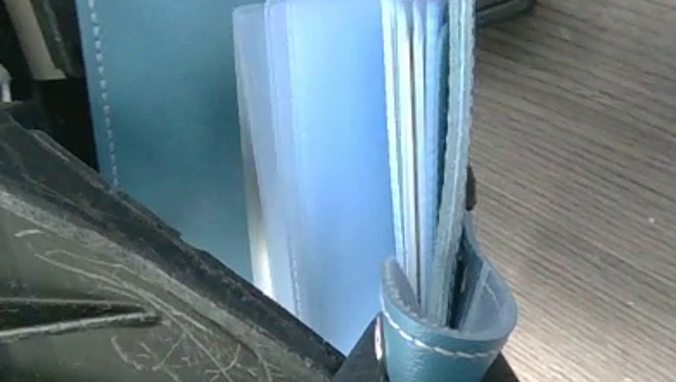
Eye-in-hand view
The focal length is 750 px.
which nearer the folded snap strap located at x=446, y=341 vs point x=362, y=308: The folded snap strap located at x=446, y=341
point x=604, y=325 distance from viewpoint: 22 centimeters
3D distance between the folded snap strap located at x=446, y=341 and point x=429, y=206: 3 centimeters
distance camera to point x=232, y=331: 12 centimeters
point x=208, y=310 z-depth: 12 centimeters
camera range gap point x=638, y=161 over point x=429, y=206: 10 centimeters
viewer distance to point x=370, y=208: 14 centimeters
